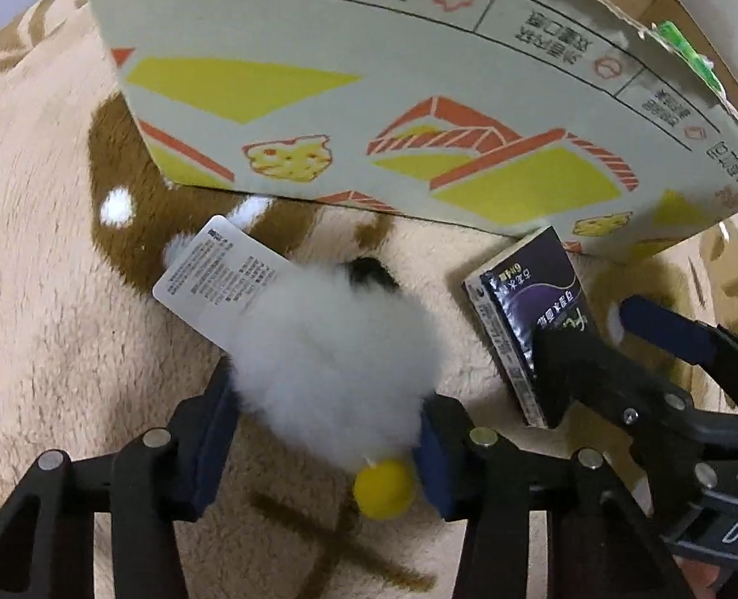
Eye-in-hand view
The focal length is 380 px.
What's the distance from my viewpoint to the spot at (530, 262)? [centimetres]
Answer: I'd say 13.6 centimetres.
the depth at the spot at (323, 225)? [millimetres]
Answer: It's 139 millimetres away.
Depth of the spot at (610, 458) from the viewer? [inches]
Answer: Close to 5.7 inches.
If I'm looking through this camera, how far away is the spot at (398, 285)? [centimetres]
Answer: The spot at (398, 285) sits about 13.6 centimetres away.
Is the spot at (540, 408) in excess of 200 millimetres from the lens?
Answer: no
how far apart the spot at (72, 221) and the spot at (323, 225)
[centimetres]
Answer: Just about 10.2 centimetres.
